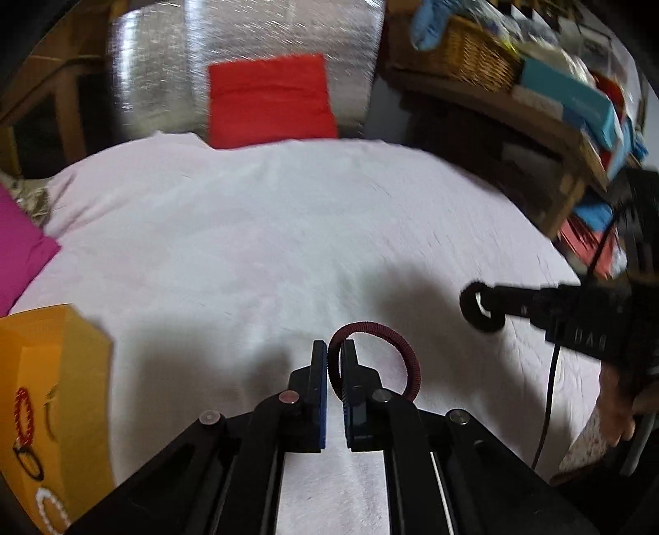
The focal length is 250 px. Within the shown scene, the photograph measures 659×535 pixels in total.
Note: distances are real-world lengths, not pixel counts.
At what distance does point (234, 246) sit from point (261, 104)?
608 millimetres

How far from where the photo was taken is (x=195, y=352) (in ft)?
0.598

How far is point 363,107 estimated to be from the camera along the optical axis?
0.839 meters

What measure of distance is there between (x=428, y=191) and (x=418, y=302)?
0.920 feet

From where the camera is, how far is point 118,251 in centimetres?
25.4

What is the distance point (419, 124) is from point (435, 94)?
1.242ft

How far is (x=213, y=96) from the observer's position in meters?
0.576

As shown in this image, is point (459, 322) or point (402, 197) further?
point (402, 197)

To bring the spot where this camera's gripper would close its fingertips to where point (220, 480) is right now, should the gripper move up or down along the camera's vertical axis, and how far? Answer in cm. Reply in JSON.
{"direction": "down", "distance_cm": 1.7}

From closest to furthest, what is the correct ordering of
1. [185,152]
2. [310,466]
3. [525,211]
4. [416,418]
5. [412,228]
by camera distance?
[416,418] → [310,466] → [412,228] → [185,152] → [525,211]

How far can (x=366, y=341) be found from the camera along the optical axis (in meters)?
0.202

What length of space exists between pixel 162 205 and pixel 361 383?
413 millimetres

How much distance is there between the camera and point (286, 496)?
0.389ft

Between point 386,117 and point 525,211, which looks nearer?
point 525,211

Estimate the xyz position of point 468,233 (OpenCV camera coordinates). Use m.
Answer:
(0.213, -0.076, 0.340)

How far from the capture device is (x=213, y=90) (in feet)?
1.881

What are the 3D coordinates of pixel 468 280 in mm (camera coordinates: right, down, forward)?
(164, -3, 265)

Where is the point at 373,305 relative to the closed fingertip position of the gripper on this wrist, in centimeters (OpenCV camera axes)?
(4.0, -1.4, 9.6)

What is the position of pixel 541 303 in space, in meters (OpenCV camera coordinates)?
(0.132, 0.013, 0.116)

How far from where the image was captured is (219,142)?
58.5 cm

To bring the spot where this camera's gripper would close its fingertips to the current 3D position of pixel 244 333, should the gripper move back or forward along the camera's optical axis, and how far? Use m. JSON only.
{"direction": "forward", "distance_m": 0.069}

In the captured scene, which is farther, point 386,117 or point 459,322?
point 386,117

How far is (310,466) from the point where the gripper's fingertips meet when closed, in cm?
8.7

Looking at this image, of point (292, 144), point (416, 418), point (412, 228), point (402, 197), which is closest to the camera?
point (416, 418)

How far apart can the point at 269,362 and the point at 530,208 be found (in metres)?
0.900

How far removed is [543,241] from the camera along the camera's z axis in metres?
0.381

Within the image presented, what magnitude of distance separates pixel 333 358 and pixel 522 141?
95.0cm
